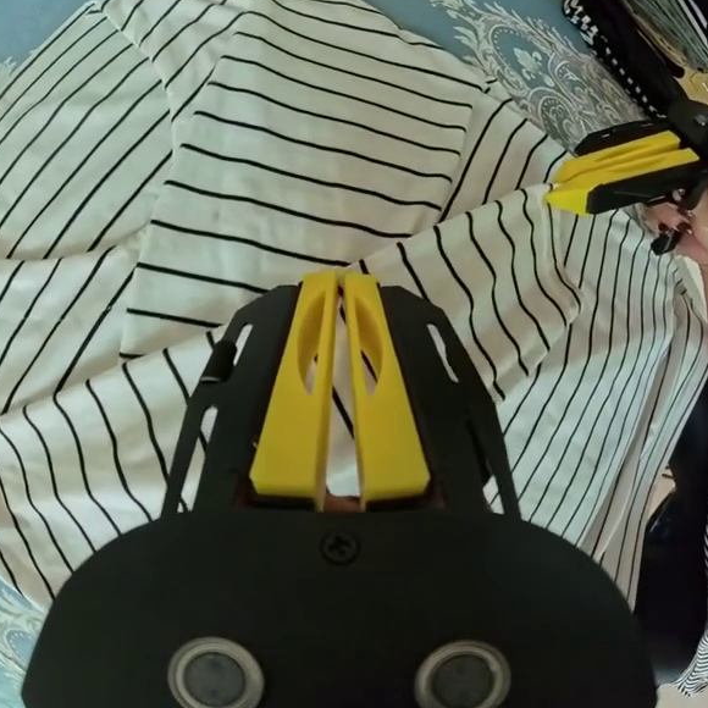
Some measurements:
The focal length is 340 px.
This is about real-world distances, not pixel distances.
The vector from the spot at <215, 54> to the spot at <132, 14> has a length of 114mm.
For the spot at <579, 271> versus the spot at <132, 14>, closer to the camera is the spot at <132, 14>.
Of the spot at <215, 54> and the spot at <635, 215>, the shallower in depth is the spot at <215, 54>.
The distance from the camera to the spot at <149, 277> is 223mm.
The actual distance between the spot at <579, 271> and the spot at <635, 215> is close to 217mm.
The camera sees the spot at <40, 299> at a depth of 207mm.
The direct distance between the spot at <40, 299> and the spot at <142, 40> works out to 273mm.
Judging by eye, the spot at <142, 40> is 203mm from the camera.
